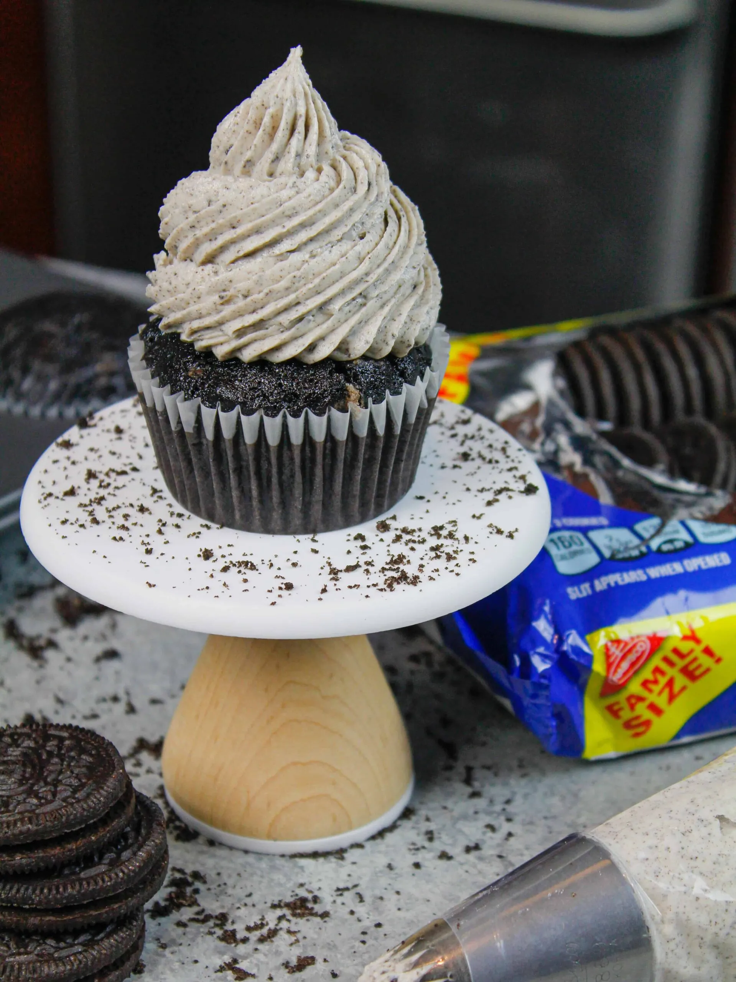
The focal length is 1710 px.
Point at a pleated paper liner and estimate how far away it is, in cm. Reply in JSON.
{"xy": [287, 454], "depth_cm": 40.3}
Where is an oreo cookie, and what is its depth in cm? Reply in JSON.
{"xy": [705, 367], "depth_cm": 59.9}
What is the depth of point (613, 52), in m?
0.688
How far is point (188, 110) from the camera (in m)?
0.708
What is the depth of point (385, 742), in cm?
44.4
